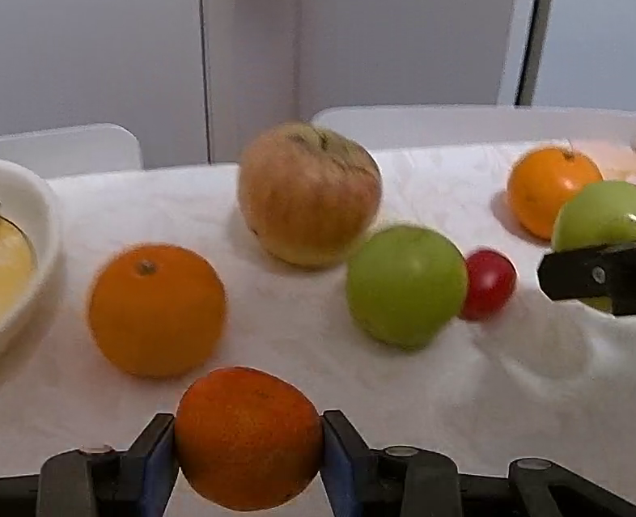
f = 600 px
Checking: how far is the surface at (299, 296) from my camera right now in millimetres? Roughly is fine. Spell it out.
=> two hundred eighty-nine millimetres
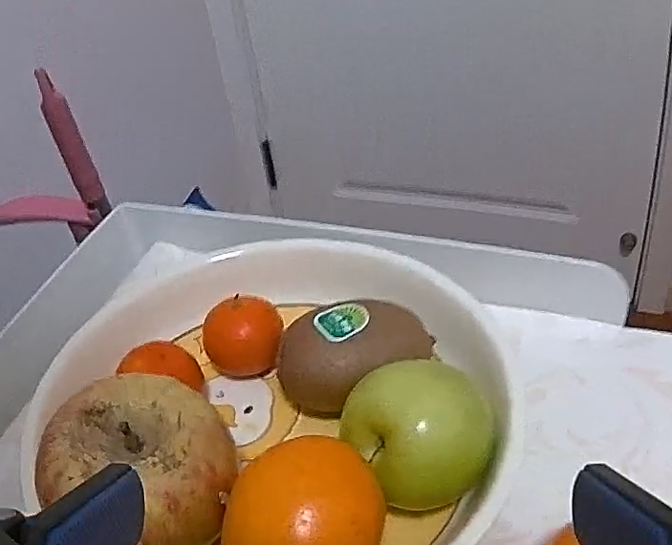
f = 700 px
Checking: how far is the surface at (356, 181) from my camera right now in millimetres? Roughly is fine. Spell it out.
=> one thousand four hundred thirty-seven millimetres
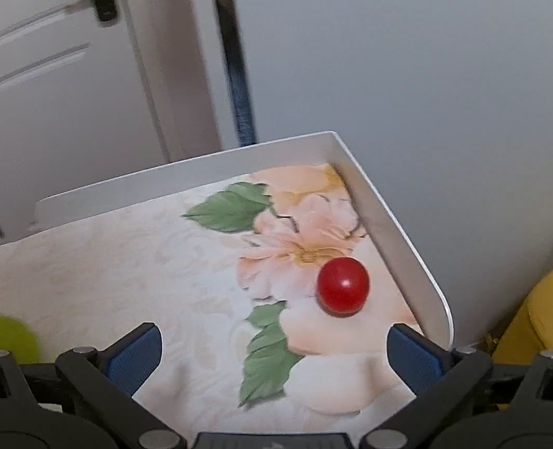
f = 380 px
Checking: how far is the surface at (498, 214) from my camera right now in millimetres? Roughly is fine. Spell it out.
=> five hundred seventy-four millimetres
